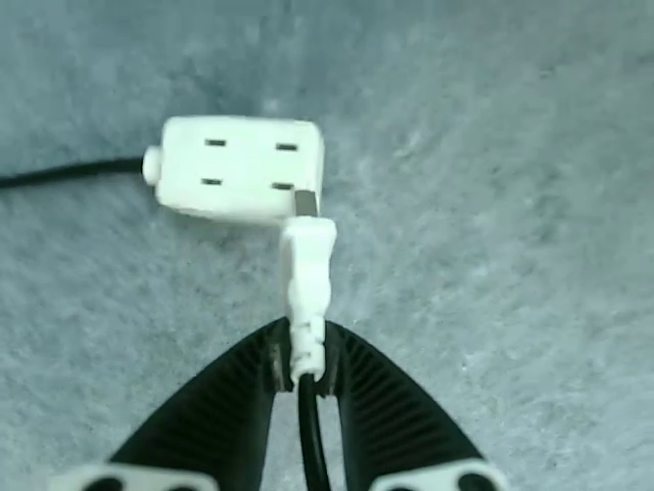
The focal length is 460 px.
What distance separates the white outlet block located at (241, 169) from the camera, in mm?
143

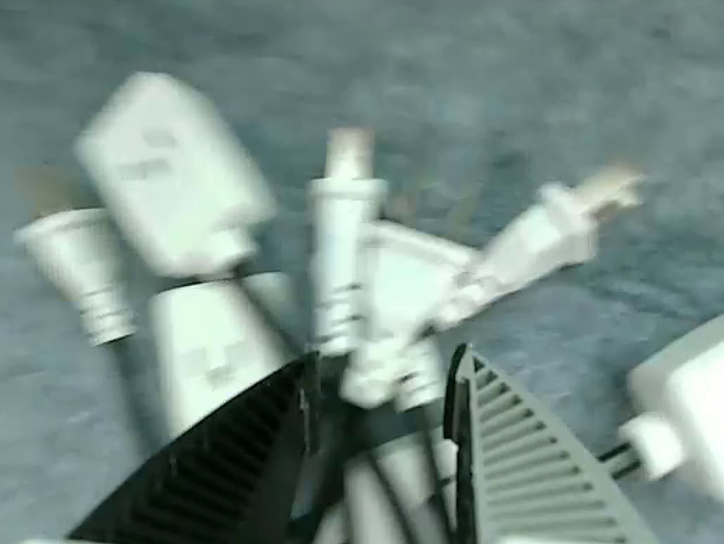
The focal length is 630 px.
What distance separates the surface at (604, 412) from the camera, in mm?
145

